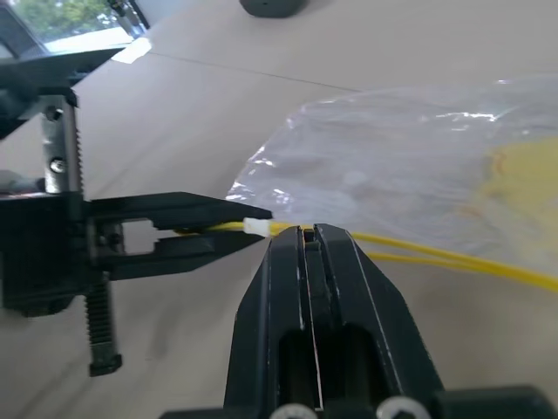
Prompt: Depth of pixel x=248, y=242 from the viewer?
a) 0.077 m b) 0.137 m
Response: b) 0.137 m

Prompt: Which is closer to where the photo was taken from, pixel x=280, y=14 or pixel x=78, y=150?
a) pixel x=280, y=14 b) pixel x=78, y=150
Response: b) pixel x=78, y=150

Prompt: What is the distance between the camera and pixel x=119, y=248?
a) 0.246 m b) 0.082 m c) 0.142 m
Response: c) 0.142 m

